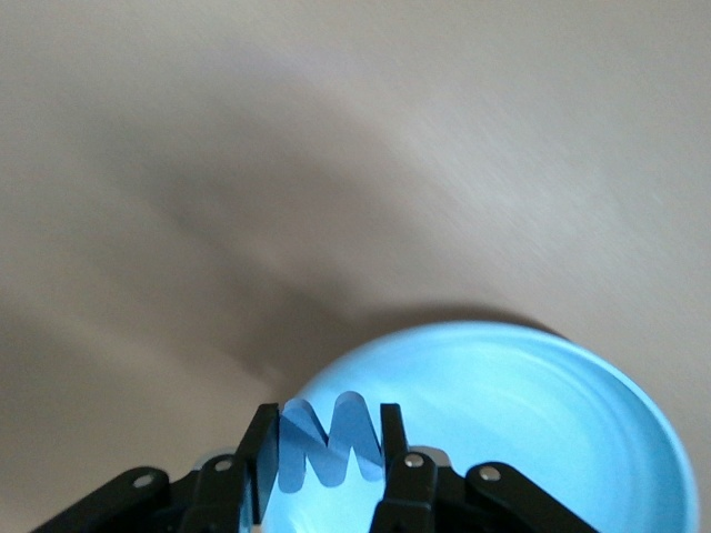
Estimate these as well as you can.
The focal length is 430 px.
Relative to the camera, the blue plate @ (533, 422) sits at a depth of 8.2 inches.
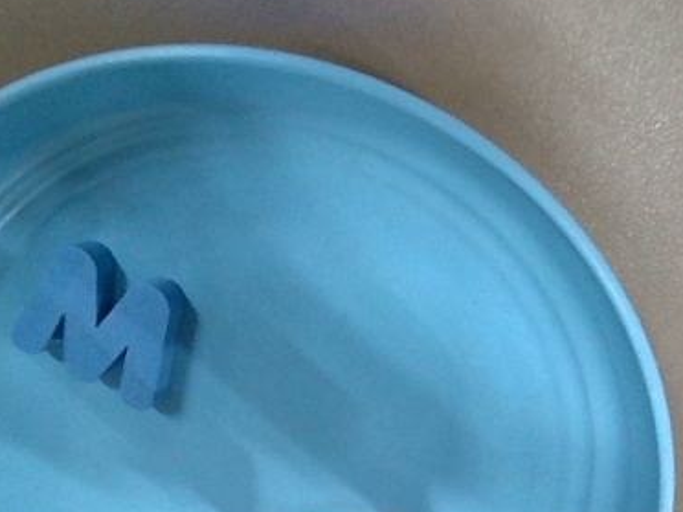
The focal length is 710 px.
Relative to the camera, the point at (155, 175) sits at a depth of 6.5 inches.
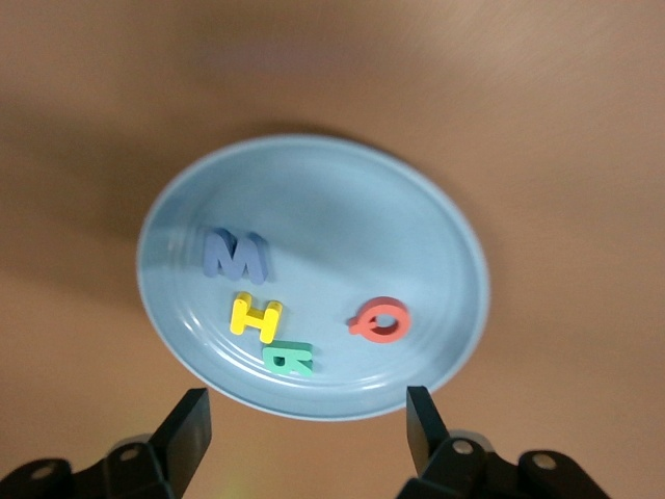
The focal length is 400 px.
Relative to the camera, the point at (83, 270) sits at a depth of 10.2 inches.
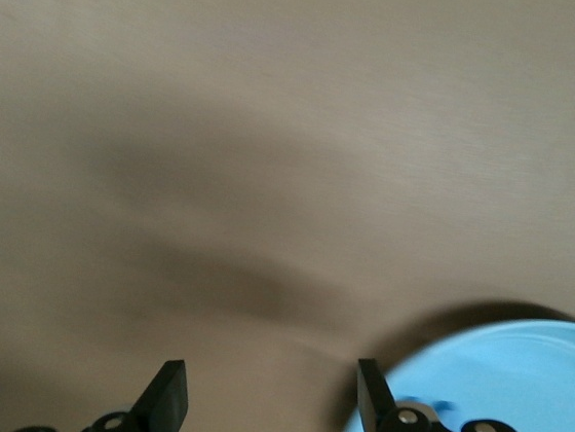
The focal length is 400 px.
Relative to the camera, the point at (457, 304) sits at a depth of 8.3 inches.
